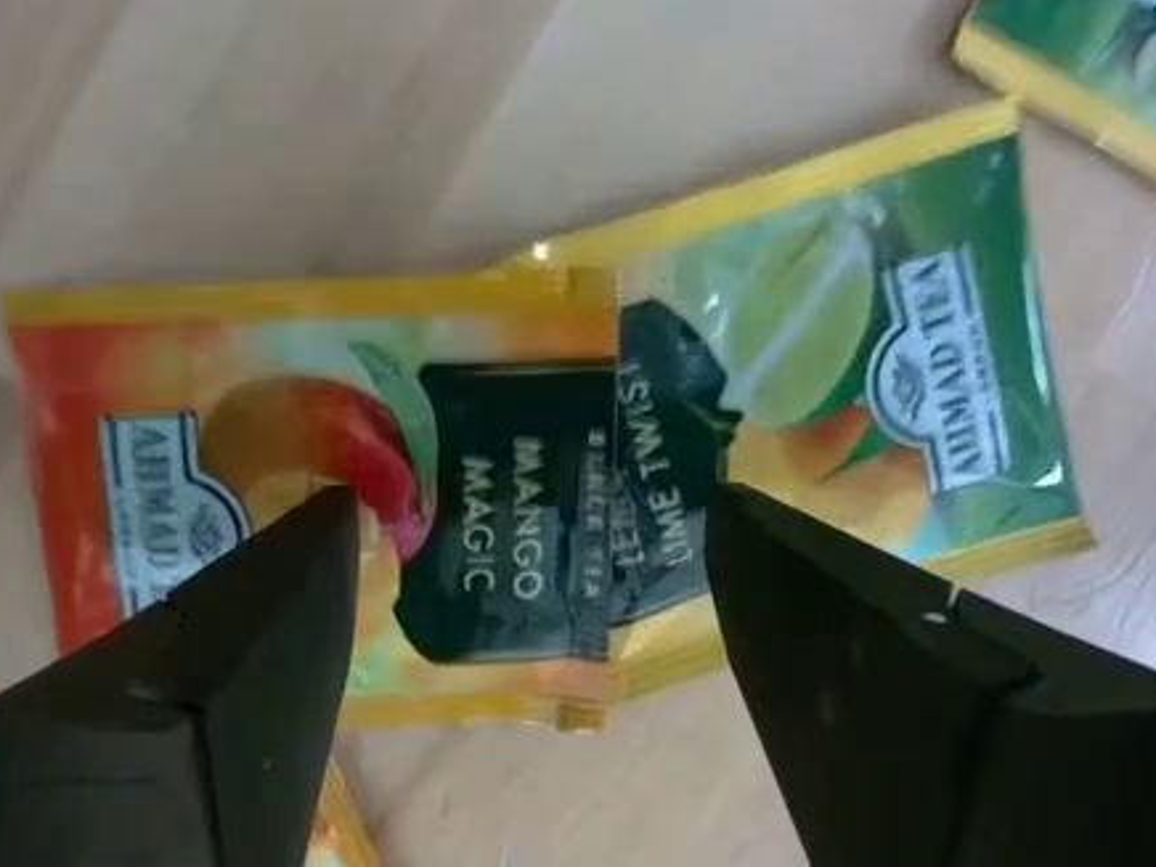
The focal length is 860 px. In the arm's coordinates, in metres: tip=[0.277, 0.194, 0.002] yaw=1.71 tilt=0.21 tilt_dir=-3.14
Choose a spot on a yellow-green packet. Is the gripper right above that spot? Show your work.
Yellow-green packet: at (836, 367)
Where the gripper would land: (549, 520)
Gap right in the image ~ 0.038 m
Gap up in the image ~ 0.020 m
Image right, in the arm's axes = (cos(yaw), sin(yaw)) = (cos(1.71), sin(1.71)) = (-0.139, 0.990)
Image up, in the arm's axes = (-sin(yaw), cos(yaw)) = (-0.990, -0.139)
Move = gap right * image right + gap up * image up = 0.038 * (-0.139, 0.990) + 0.020 * (-0.990, -0.139) = (-0.025, 0.035) m
Goal = tip + move = (0.277, 0.194) + (-0.025, 0.035) = (0.252, 0.229) m
Distance to move = sqrt((-0.025)**2 + 0.035**2) = 0.043 m
Lined up (within 0.02 m)? 0.043 >= 0.02, so no
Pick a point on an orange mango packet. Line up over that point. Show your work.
Orange mango packet: at (412, 388)
Where the gripper would land: (549, 520)
Gap right in the image ~ -0.018 m
Gap up in the image ~ 0.018 m
Image right, in the arm's axes = (cos(yaw), sin(yaw)) = (cos(1.71), sin(1.71)) = (-0.139, 0.990)
Image up, in the arm's axes = (-sin(yaw), cos(yaw)) = (-0.990, -0.139)
Move = gap right * image right + gap up * image up = -0.018 * (-0.139, 0.990) + 0.018 * (-0.990, -0.139) = (-0.015, -0.020) m
Goal = tip + move = (0.277, 0.194) + (-0.015, -0.020) = (0.262, 0.174) m
Distance to move = sqrt((-0.015)**2 + (-0.020)**2) = 0.025 m
Lined up before moving (within 0.02 m)? 0.025 >= 0.02, so no
